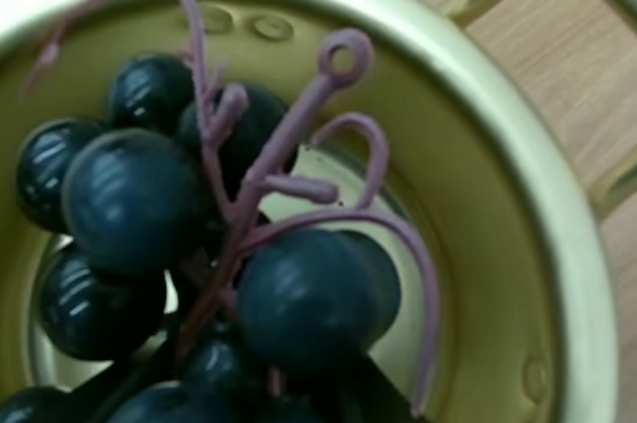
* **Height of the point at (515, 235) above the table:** 6.2 cm
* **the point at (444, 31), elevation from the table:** 7.2 cm
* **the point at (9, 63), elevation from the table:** 6.5 cm
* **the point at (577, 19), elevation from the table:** 0.0 cm
